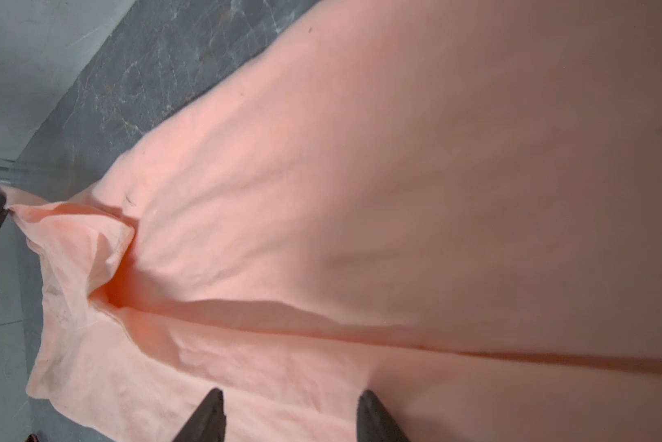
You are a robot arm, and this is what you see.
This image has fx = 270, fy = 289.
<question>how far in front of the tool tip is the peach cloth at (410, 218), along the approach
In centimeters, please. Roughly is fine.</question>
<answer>3 cm</answer>
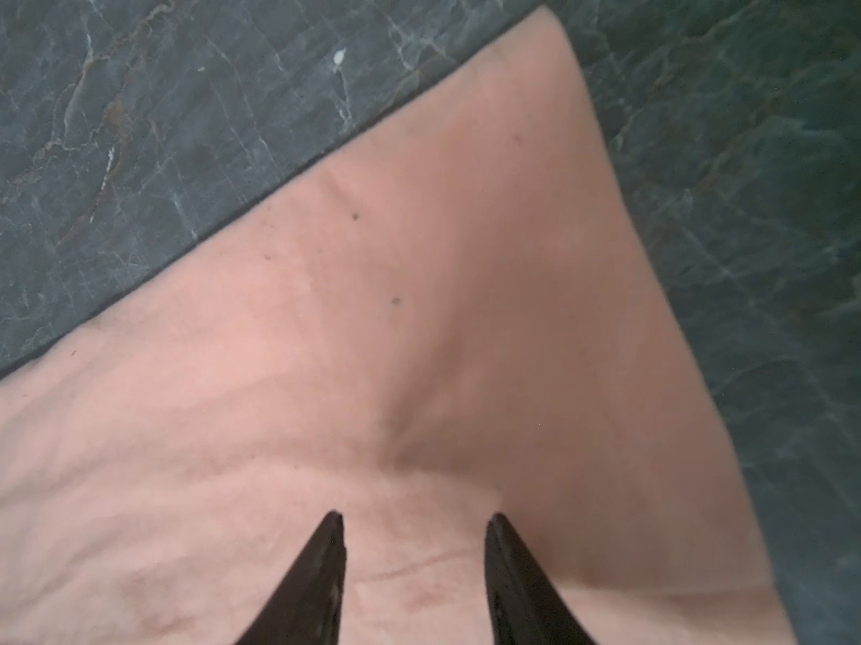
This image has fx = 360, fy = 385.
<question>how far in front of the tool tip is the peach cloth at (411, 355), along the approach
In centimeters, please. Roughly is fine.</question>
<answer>3 cm</answer>
